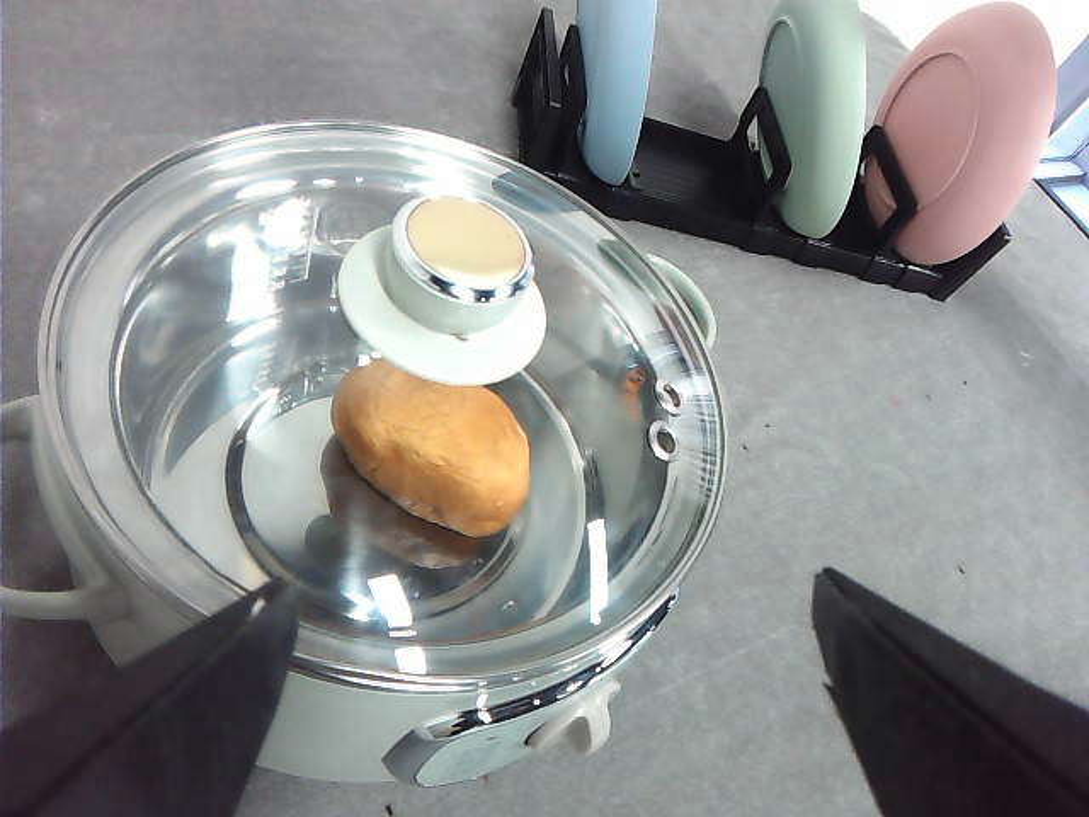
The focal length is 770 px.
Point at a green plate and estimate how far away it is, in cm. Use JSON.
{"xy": [814, 102], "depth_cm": 54.3}
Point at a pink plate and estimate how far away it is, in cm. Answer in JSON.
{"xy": [969, 126], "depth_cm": 57.8}
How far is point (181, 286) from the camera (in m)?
0.292
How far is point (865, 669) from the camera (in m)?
0.108
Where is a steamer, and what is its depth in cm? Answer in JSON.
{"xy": [511, 751], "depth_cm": 29.1}
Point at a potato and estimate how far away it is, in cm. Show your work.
Position in the image: (434, 446)
Opposite edges: (332, 414), (529, 479)
Apparent span = sqrt((529 - 332)^2 + (479 - 414)^2) = 207 px
Actual span ≈ 8.8 cm
Depth = focal length * actual span / apparent span = 770 * 8.8 / 207 = 32.7 cm
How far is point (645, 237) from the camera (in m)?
0.605
